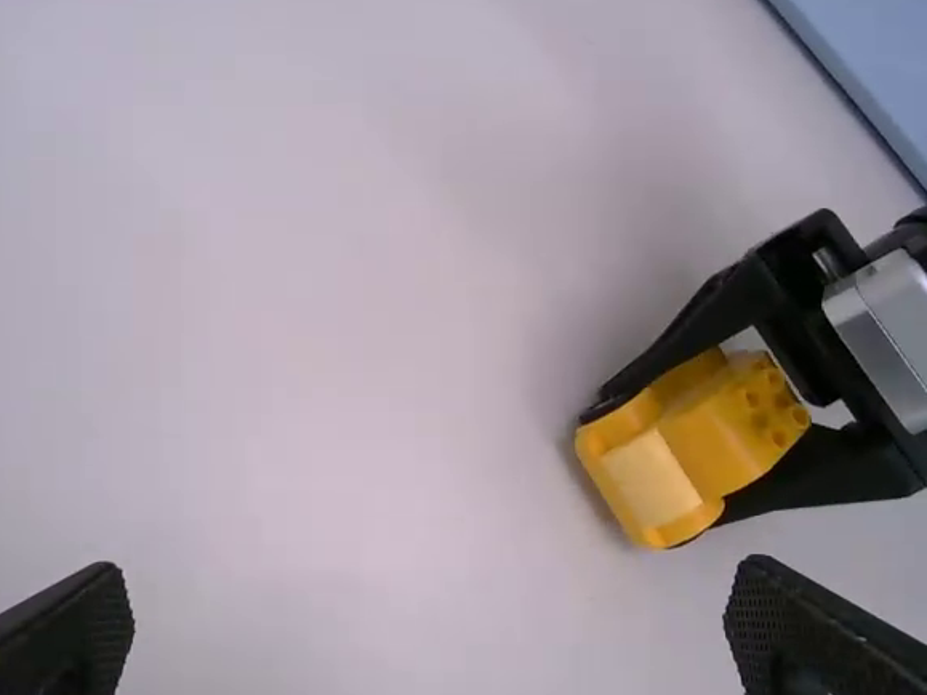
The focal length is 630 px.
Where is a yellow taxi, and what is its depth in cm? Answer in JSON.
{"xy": [695, 439], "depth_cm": 22.1}
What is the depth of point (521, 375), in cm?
26.1
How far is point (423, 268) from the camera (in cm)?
25.8
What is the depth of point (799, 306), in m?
0.21
